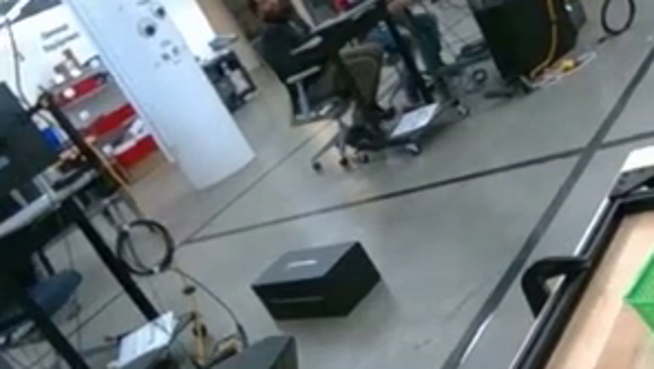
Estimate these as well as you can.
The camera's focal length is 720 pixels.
Estimate the true distance between the surface at x=493, y=43 and the surface at x=560, y=199. A rough figure will do. Reply in plain English. A straight line from the surface at x=493, y=43 to the surface at x=560, y=199 would be 1.7 meters long.
How far into the scene is the surface at x=74, y=71, counting from the camera? A rough figure will do. Reply in plain English. Seen from the camera, the surface at x=74, y=71 lies at a depth of 5.0 meters.
I need the actual distance from the surface at x=597, y=51 to the surface at x=74, y=71, not the on-screen one. A rough figure will do. Reply in plain English. Measured point to point, the surface at x=597, y=51 and the surface at x=74, y=71 are 3.4 meters apart.
Now determine: the surface at x=230, y=292 or the surface at x=352, y=164, which is farther from the camera? Reply in plain English. Of the surface at x=230, y=292 and the surface at x=352, y=164, the one with the larger depth is the surface at x=352, y=164.
